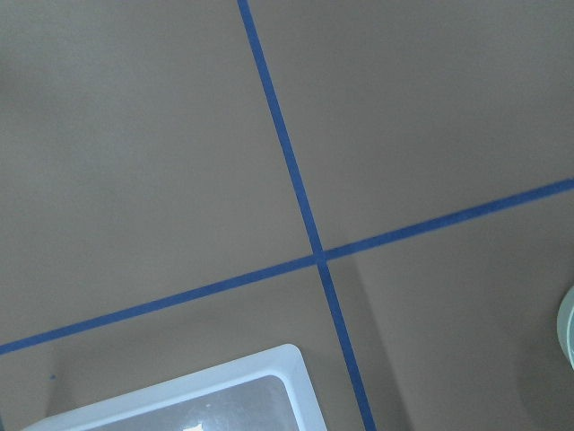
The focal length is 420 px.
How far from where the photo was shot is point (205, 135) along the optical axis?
421 millimetres

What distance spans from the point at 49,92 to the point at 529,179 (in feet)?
1.607

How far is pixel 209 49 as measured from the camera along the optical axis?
0.421m

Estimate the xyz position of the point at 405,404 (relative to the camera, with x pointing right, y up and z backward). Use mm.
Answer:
(110, -174, -389)

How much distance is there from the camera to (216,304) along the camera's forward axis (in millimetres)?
419

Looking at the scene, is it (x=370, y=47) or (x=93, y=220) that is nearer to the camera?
(x=370, y=47)

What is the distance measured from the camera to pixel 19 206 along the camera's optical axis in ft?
1.493

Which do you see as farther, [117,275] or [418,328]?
[117,275]

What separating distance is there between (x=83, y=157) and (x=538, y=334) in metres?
0.476

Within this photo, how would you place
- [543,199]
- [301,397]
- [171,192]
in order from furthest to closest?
[171,192] > [543,199] > [301,397]

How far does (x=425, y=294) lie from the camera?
38.6 centimetres

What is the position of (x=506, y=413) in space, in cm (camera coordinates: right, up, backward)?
(19.7, -17.6, -37.4)

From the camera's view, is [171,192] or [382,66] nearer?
[382,66]

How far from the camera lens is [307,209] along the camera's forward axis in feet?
1.327

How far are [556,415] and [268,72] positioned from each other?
0.411 m

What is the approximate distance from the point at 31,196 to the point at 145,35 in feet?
0.695

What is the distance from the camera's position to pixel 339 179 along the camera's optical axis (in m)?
0.399

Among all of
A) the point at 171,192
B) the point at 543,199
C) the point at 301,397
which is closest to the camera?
the point at 301,397

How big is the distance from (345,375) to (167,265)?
208mm

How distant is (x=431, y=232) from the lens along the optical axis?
38.6 centimetres

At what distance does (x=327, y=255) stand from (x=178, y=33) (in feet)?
0.890

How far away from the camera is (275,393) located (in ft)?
1.339

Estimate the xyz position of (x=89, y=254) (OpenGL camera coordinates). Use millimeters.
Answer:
(-210, -39, -442)
